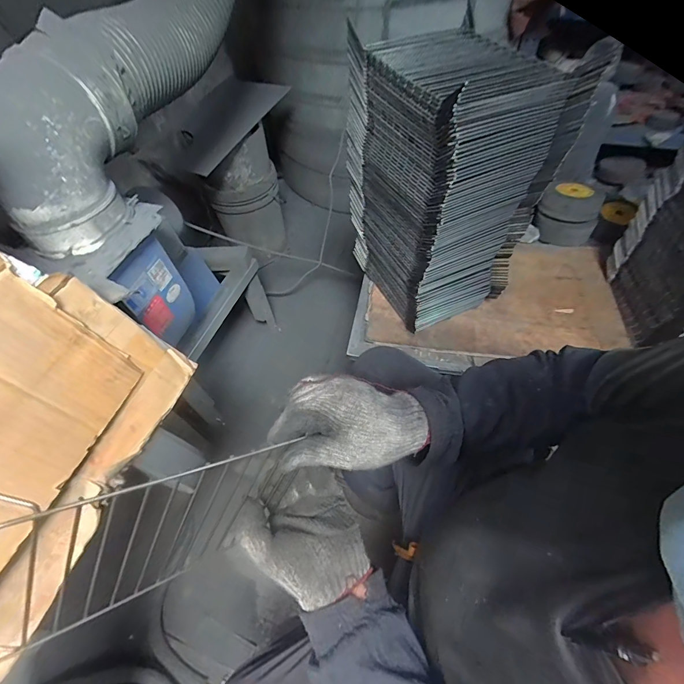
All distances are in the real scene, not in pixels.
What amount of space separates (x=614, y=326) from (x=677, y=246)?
195 mm

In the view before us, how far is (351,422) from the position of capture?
1.067 feet

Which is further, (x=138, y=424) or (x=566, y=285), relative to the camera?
(x=566, y=285)

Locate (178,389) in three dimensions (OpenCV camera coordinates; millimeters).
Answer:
(-223, 65, 482)

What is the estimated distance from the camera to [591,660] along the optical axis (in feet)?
0.682

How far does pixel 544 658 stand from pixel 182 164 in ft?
5.192

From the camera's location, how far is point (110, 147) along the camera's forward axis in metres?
0.574

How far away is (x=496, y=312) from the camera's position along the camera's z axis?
822mm

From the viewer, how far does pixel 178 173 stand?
4.443 feet

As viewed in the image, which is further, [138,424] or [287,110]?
[287,110]

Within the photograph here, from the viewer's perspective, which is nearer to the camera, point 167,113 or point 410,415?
point 410,415

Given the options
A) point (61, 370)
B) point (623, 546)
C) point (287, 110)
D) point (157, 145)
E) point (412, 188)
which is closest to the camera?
point (623, 546)

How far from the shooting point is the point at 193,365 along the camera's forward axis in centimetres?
49.9

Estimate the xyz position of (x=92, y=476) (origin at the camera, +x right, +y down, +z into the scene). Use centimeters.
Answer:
(-27.6, 14.9, 39.0)

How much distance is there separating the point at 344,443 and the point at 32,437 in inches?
12.01

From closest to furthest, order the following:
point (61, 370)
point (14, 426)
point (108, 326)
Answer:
point (14, 426) → point (61, 370) → point (108, 326)

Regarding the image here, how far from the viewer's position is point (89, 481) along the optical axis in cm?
38.7

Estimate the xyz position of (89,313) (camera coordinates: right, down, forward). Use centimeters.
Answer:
(-29.7, -3.4, 41.6)

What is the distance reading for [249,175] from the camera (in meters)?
1.314

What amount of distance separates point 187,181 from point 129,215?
34.88 inches

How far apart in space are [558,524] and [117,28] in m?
0.898

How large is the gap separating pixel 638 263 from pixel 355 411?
0.797 m

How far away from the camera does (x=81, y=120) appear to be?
51.8 centimetres
